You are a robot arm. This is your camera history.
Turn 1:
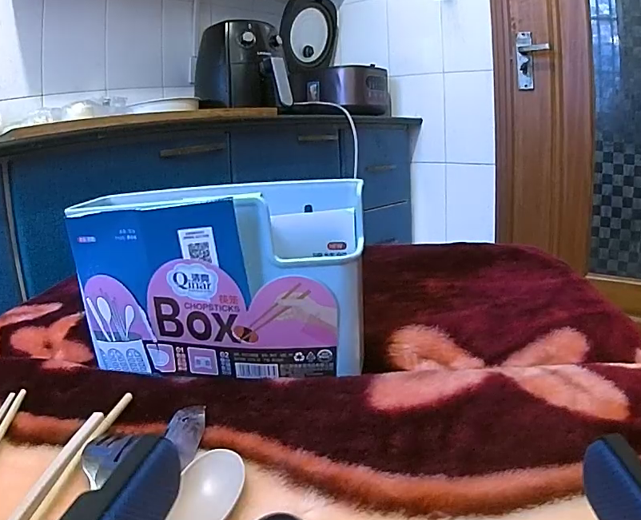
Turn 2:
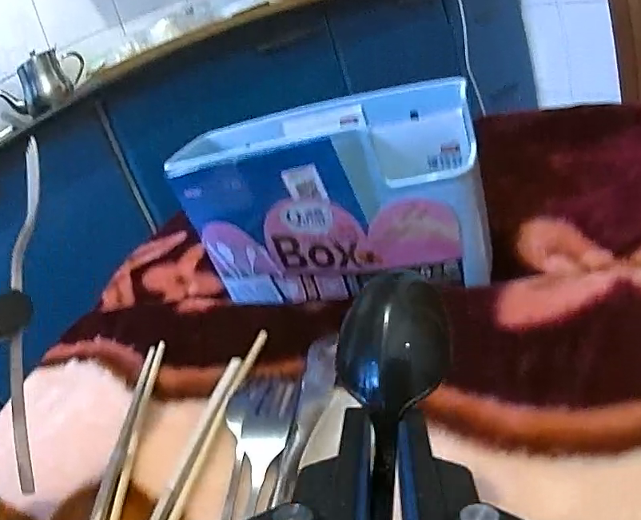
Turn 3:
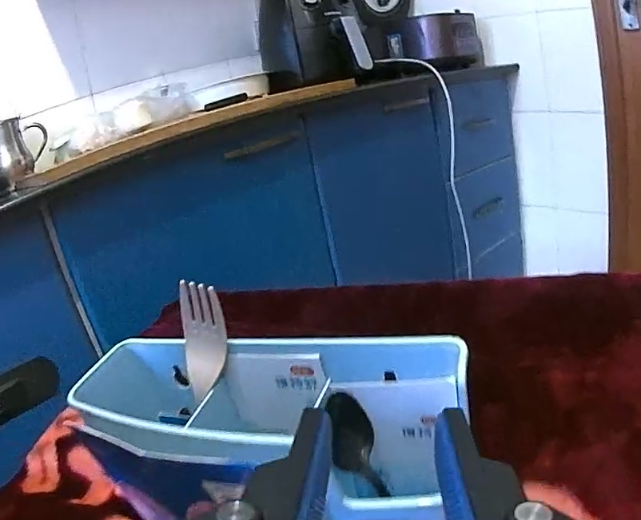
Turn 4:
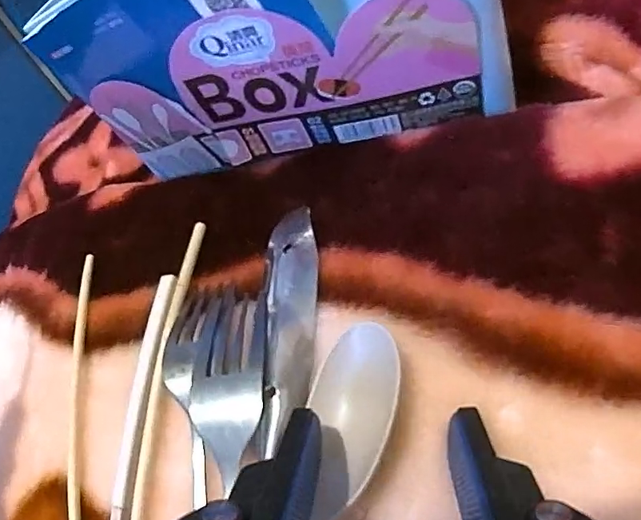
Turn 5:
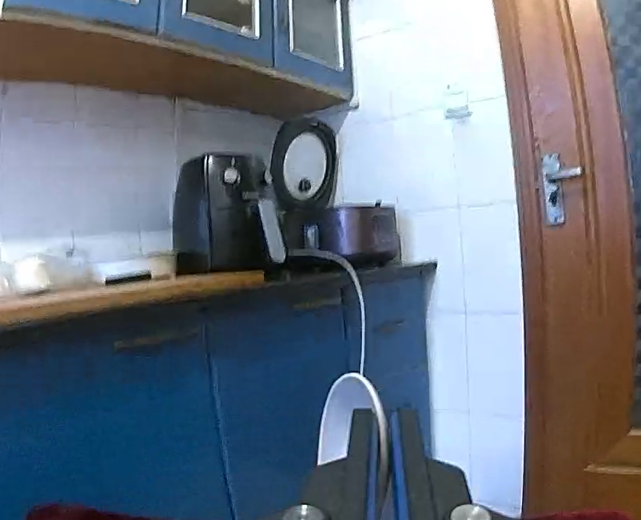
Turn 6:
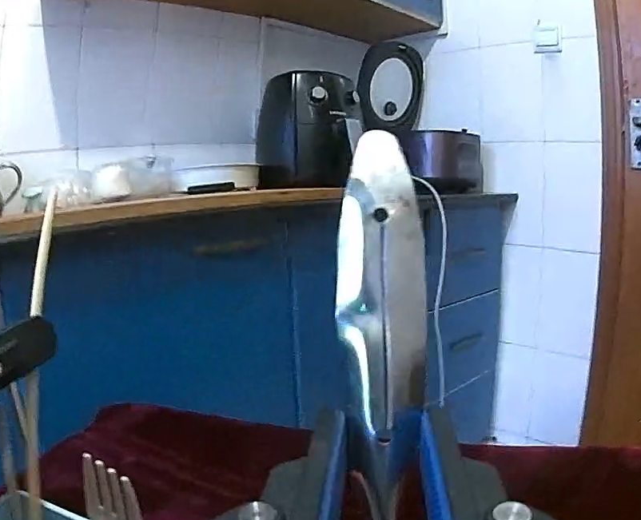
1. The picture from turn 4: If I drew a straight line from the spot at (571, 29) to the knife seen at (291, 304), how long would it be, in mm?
around 187 mm
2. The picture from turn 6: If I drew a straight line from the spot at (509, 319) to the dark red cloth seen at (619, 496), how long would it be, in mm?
around 1141 mm
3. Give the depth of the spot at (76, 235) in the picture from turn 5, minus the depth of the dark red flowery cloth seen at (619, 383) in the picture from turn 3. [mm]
823 mm
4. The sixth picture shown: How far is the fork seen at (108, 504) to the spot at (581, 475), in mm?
around 340 mm
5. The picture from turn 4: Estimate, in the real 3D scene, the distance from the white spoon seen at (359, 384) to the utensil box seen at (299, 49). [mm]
around 113 mm
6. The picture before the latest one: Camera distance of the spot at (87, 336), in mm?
around 621 mm
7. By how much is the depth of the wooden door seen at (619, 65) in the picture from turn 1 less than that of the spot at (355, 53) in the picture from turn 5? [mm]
407 mm
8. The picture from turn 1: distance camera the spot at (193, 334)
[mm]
around 284 mm
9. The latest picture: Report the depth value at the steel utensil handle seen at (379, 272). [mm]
around 126 mm
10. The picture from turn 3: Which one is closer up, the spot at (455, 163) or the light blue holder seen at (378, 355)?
the light blue holder seen at (378, 355)
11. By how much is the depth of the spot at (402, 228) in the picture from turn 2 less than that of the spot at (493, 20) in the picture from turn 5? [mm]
953 mm
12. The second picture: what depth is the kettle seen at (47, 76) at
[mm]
around 938 mm
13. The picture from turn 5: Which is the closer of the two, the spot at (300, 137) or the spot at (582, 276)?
the spot at (582, 276)
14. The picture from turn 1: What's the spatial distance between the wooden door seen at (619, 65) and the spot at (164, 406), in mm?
around 1400 mm
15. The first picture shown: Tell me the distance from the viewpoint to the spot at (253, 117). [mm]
around 993 mm
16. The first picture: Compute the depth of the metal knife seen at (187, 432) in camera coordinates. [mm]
around 230 mm
